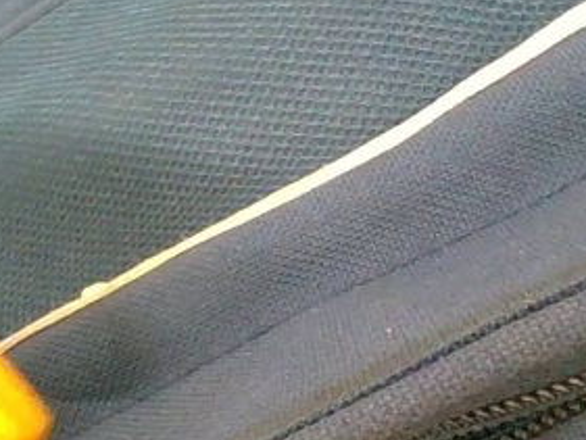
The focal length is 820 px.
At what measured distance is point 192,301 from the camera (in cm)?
11.5

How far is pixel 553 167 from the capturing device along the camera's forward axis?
0.102 metres

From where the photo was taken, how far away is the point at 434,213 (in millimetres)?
106

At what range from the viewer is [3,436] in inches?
3.59

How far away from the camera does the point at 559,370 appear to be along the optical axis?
0.289ft

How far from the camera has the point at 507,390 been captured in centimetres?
8.8

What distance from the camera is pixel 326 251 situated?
0.361 ft

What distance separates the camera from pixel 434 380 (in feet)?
0.288

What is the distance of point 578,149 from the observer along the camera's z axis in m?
0.102
